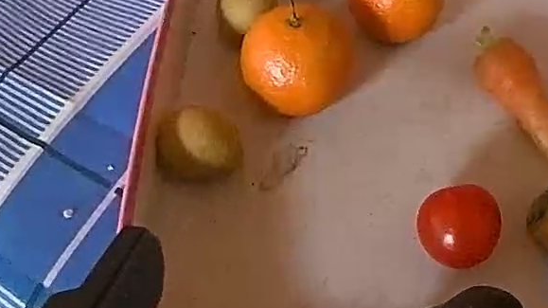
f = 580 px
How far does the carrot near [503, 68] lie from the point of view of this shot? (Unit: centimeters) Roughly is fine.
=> 21 cm
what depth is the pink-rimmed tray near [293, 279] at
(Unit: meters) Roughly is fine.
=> 0.17 m
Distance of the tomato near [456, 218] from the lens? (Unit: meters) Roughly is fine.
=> 0.16 m
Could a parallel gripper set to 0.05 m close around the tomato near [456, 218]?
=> yes
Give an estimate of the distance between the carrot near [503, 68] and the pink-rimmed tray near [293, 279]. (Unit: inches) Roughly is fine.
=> 4 in
